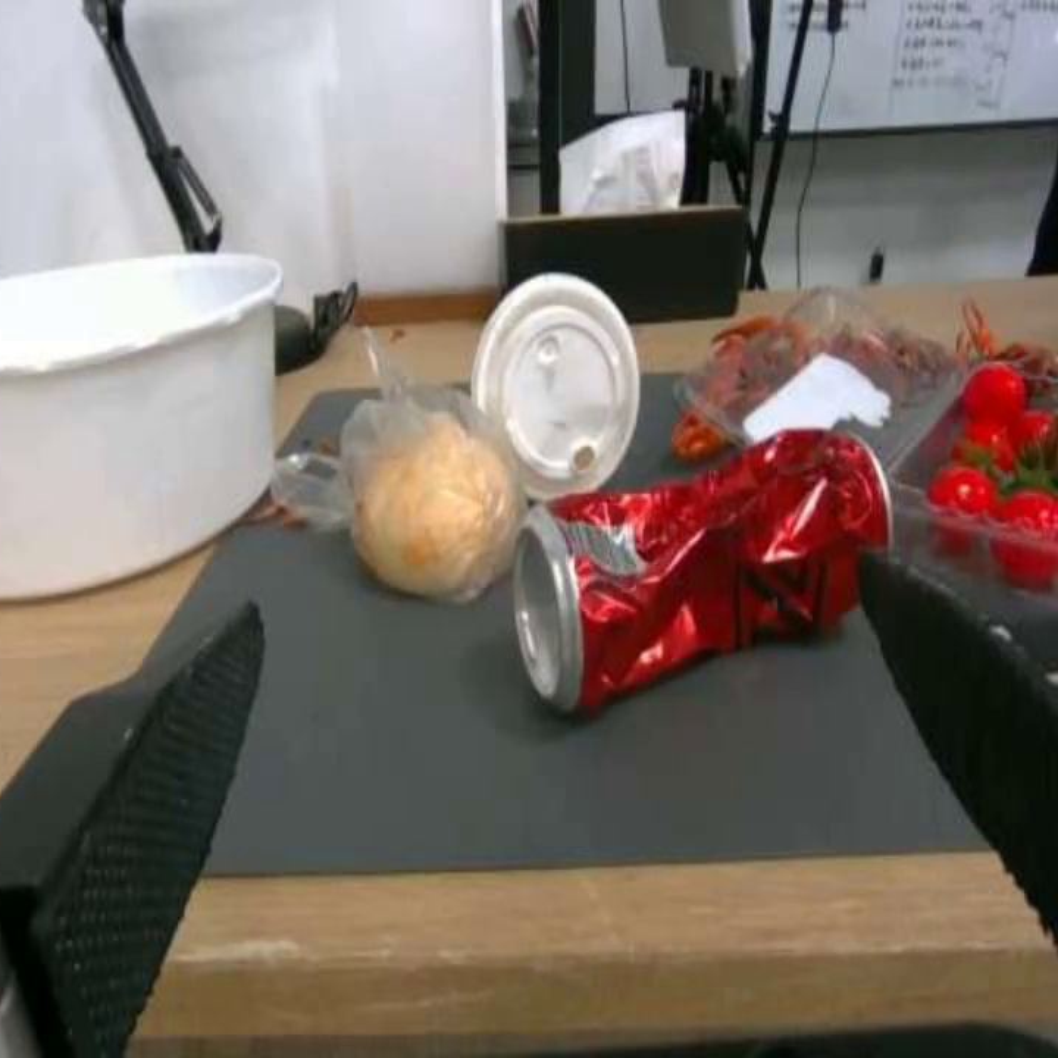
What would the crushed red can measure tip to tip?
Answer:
roughly 13.9 centimetres
